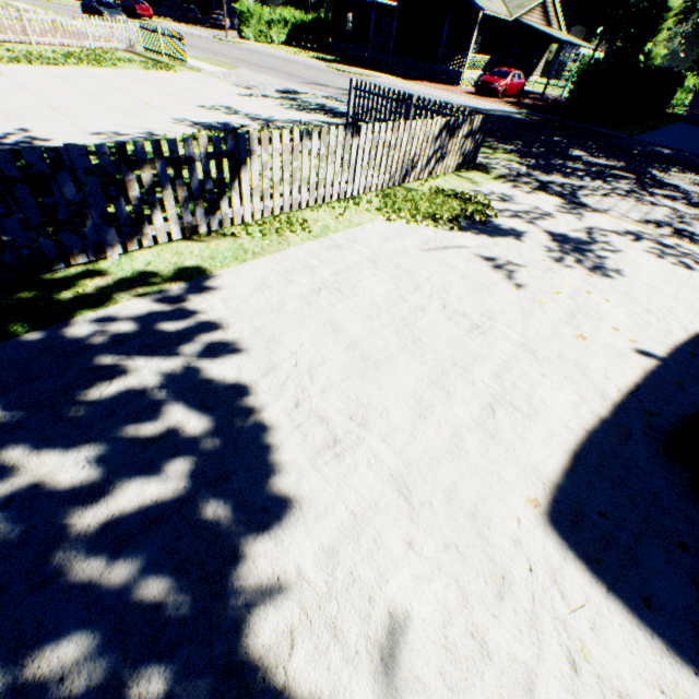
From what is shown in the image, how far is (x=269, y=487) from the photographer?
2.59m

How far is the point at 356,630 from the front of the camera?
6.68ft

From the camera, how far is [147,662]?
1.83 m

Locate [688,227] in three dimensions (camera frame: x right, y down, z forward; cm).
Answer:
(810, -291, 834)

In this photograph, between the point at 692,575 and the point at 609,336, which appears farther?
the point at 609,336

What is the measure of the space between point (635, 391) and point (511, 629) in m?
3.05

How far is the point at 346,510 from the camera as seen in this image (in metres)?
2.54

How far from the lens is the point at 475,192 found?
842 centimetres

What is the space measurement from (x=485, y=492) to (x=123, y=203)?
16.3 feet

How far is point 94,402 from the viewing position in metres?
2.93

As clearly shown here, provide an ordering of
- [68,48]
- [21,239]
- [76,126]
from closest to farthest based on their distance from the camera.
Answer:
[21,239]
[76,126]
[68,48]

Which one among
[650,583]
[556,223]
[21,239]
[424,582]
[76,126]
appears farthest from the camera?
[76,126]

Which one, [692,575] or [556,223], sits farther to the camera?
[556,223]

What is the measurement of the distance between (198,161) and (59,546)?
4421 mm

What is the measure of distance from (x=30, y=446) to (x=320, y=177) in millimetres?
5515

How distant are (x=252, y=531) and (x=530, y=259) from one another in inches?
235

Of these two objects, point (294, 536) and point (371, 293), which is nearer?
point (294, 536)

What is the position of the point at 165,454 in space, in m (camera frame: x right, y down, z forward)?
(-1.41, 0.81, 2.67)

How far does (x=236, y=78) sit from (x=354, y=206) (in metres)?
15.3

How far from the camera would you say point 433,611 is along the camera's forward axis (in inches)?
84.8

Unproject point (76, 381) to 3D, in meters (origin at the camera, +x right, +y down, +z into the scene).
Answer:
(-2.38, 0.28, 3.05)

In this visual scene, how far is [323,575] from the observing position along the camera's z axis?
7.29 ft

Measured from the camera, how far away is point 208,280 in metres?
4.41
